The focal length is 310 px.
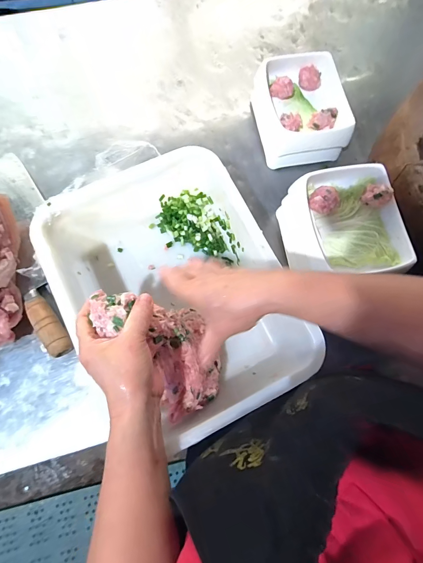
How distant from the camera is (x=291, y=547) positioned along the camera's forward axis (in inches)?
6.26

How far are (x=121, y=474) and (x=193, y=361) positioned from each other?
0.460ft

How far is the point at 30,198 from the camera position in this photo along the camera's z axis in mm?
495

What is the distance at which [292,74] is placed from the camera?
1.667ft

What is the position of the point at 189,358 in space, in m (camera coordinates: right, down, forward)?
(-0.026, 0.093, 0.374)

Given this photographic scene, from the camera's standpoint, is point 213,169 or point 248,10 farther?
point 248,10

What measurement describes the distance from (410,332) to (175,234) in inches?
13.50

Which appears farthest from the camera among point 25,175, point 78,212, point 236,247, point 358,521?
point 25,175

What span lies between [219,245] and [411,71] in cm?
51.0

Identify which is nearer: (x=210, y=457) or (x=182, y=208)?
(x=210, y=457)

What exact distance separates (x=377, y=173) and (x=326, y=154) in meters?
0.120

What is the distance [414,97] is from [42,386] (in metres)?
0.679

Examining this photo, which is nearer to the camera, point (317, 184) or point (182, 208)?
point (317, 184)

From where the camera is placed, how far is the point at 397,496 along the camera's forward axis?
155 mm

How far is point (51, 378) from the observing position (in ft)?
1.446

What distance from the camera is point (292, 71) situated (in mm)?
506

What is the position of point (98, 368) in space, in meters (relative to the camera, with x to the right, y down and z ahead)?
(-0.108, 0.083, 0.295)

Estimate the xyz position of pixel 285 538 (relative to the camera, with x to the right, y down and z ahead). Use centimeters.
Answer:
(3.9, 13.6, 16.4)

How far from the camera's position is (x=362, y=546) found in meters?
0.157

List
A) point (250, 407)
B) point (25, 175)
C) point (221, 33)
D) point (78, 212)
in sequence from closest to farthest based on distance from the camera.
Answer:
point (250, 407), point (78, 212), point (25, 175), point (221, 33)

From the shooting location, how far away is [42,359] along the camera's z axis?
1.465 ft

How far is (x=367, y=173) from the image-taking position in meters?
0.424

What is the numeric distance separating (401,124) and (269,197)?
20.8 centimetres
